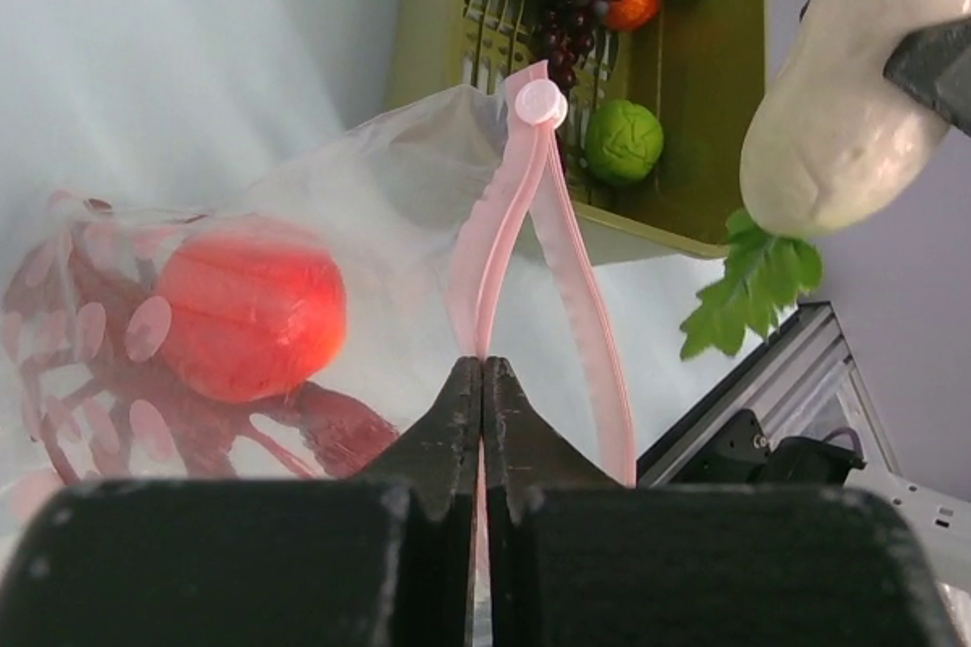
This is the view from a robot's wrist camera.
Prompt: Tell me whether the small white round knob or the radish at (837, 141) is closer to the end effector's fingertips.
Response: The small white round knob.

